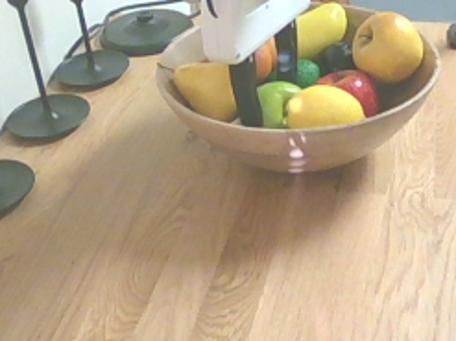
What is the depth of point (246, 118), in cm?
76.2
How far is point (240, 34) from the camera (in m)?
0.68
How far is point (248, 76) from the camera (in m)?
0.73
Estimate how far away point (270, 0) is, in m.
0.74
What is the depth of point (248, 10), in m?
0.70
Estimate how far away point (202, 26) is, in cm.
68.1
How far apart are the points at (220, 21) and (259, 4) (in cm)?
6.0
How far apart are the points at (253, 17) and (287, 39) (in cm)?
11.0
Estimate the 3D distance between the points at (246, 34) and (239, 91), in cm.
7.5
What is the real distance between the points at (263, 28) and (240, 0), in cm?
5.6
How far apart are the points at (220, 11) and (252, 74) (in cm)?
8.7
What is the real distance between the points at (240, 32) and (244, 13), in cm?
1.9
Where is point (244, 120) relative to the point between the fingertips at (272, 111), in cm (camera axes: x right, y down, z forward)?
-3.0, 0.8, -4.1
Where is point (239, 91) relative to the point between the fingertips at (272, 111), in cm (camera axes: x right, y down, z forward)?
-3.5, -2.3, -6.1
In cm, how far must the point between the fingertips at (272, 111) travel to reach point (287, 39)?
8.1
